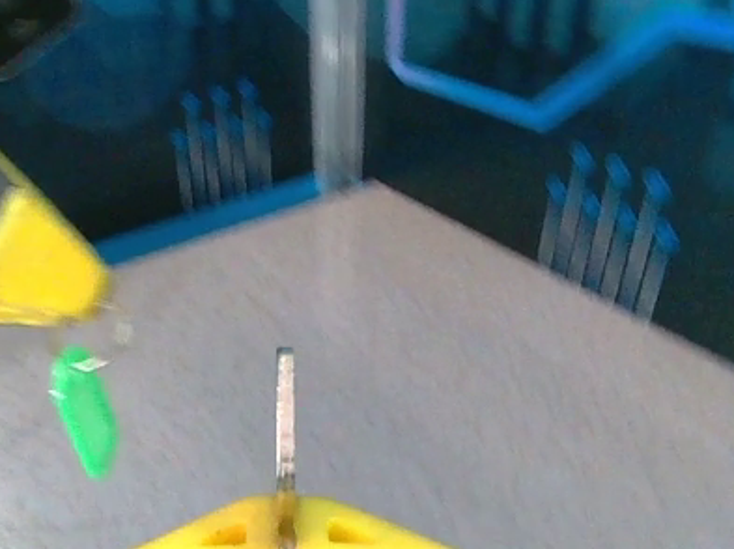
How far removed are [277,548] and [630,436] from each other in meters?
0.525

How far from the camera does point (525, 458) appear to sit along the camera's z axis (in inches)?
20.92

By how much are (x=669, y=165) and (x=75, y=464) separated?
517 millimetres

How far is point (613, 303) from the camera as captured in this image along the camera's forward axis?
0.701 m

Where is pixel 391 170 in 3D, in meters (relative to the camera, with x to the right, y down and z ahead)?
(0.028, -0.127, 0.906)

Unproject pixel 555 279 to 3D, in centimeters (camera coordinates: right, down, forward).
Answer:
(18.1, 0.4, 73.8)

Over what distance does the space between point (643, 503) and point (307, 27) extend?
62.2 cm

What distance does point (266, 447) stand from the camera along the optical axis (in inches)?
20.87

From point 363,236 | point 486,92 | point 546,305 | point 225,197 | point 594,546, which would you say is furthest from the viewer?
point 225,197

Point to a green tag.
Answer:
(81, 411)

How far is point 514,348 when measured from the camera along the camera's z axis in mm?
641

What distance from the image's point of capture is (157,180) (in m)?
0.817

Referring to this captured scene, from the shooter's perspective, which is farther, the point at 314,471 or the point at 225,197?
the point at 225,197

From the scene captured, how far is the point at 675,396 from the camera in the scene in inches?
23.34

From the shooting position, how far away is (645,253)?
0.662 m

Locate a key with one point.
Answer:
[286, 415]

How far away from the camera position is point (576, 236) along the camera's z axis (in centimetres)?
71.4

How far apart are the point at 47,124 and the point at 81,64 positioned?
2.73 inches

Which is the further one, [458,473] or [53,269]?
[458,473]
